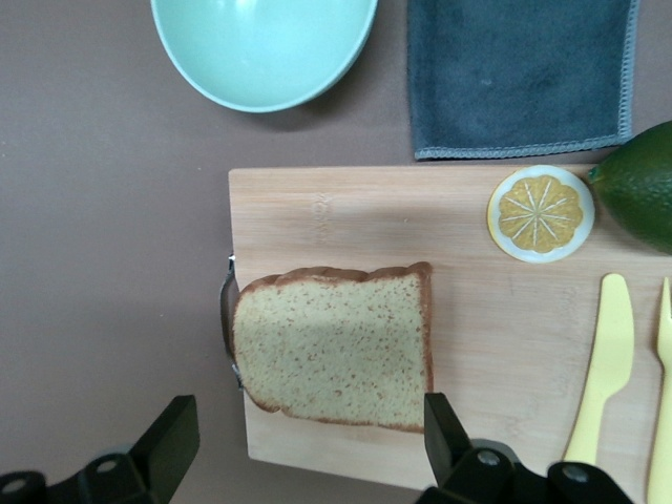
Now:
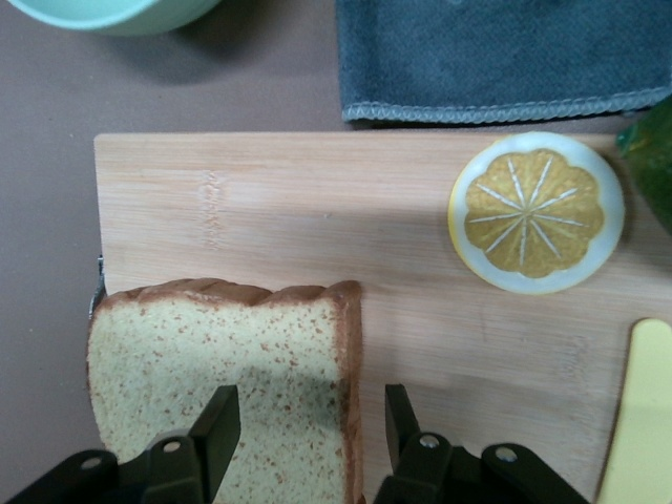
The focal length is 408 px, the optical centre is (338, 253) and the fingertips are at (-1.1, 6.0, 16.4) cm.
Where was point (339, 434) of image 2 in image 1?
[422, 360]
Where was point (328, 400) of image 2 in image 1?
[414, 339]
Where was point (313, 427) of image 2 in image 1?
[404, 358]
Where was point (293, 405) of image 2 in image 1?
[390, 345]
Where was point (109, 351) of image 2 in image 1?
[251, 321]
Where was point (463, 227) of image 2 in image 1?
[497, 224]
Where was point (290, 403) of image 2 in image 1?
[388, 344]
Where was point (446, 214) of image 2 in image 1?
[486, 216]
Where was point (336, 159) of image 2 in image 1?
[412, 183]
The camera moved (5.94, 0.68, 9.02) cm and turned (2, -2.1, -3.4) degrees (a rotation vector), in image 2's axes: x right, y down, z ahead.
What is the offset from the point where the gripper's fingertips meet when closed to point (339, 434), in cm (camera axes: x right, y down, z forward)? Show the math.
Same point in image 1: (422, 360)
Lens distortion: small
With the camera's turn undone = (422, 360) rotated by (-2, 2.1, 3.4) degrees = (432, 382)
Parallax in x = 432 - 339 = 93 px
Pixels from centre = 432 - 338 = 94 px
Depth = (focal length * move right - pixels from centre * move ahead) / parallax = (408 * 5.94 - 94 * 9.02) / 93 = (2423.52 - 847.88) / 93 = 1575.64 / 93 = 16.9 cm
Right of the camera = (x - centre x) * depth / focal length = (339 - 338) * 16.9 / 408 = 0.0 cm
Down from the camera = (y - centre y) * depth / focal length = (434 - 253) * 16.9 / 408 = 7.5 cm
From the fingertips = (right, down, depth) - fingertips = (0.0, 7.5, 16.9) - (-1.1, 6.0, 16.4) = (1.1, 1.5, 0.5) cm
Between the fingers? maybe
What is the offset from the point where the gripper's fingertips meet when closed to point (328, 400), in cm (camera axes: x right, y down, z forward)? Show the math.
Same point in image 1: (414, 339)
Lens distortion: small
With the camera's turn undone = (414, 339) rotated by (-2, 2.1, 3.4) degrees = (425, 360)
Parallax in x = 425 - 328 = 97 px
Pixels from centre = 425 - 338 = 87 px
Depth = (focal length * move right - pixels from centre * move ahead) / parallax = (408 * 5.94 - 87 * 9.02) / 97 = (2423.52 - 784.74) / 97 = 1638.78 / 97 = 16.9 cm
Right of the camera = (x - centre x) * depth / focal length = (328 - 338) * 16.9 / 408 = -0.4 cm
Down from the camera = (y - centre y) * depth / focal length = (400 - 253) * 16.9 / 408 = 6.1 cm
From the fingertips = (right, down, depth) - fingertips = (-0.4, 6.1, 16.9) - (-1.1, 6.0, 16.4) = (0.7, 0.1, 0.5) cm
Between the fingers? yes
